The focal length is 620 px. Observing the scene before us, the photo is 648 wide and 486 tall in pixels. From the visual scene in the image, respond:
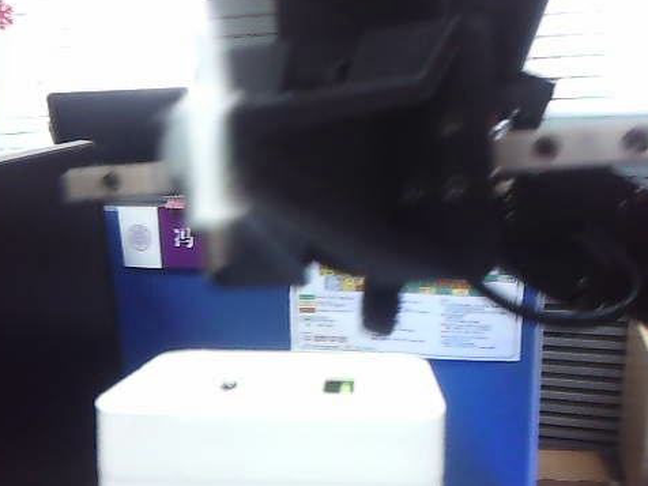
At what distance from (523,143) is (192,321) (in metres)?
0.74

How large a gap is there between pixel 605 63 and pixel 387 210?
1.80 metres

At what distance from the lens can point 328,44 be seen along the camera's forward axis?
0.18m

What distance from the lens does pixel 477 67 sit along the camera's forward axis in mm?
147

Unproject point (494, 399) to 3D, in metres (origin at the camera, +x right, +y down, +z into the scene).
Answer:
(0.221, 0.203, 0.790)

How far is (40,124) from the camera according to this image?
222.1 centimetres

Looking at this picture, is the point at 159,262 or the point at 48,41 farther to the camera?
the point at 48,41

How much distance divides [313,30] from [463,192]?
0.07 meters

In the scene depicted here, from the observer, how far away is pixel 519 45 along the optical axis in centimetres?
23.0

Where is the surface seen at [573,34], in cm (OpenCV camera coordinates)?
(69.4, -57.8, 171.4)

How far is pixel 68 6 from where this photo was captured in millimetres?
2061

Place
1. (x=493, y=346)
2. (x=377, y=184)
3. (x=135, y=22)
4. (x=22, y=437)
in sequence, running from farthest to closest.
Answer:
(x=135, y=22) → (x=493, y=346) → (x=22, y=437) → (x=377, y=184)

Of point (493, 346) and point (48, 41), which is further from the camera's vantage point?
point (48, 41)

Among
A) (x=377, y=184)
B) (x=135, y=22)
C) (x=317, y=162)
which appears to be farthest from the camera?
(x=135, y=22)

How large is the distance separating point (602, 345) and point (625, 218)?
2.13 metres

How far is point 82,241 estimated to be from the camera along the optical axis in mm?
567

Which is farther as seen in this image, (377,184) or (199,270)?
(199,270)

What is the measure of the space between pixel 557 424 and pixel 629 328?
0.48 m

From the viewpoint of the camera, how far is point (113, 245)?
2.780 feet

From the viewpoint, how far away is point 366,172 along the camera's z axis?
0.14 metres

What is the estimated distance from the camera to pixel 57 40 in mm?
2106

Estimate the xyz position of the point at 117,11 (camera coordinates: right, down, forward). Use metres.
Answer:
(-0.657, -0.738, 2.020)

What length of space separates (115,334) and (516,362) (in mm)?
483
